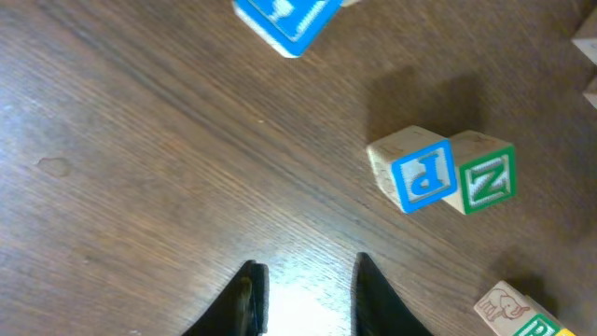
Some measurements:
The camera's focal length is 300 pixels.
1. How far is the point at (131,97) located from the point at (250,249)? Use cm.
10.1 cm
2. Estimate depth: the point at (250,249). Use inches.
6.9 in
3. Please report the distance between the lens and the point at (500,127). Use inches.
6.9 in
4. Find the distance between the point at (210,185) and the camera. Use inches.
6.3 in
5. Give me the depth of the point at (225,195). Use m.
0.163 m
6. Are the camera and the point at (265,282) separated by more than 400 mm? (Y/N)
N
